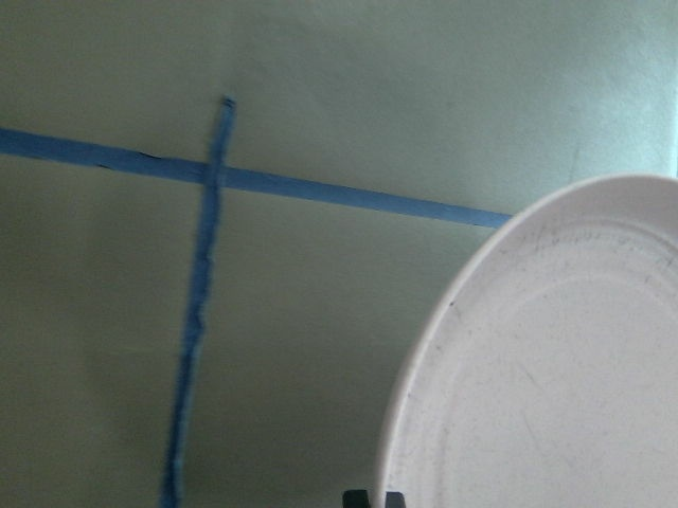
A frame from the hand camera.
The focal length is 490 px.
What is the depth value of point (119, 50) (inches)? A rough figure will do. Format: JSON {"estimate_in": 8}
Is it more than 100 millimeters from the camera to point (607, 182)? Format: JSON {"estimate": true}
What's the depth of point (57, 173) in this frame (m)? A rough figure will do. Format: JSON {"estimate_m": 0.20}
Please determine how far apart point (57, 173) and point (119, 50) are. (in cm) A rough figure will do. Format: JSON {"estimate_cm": 6}
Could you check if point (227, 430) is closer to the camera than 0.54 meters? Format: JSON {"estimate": true}
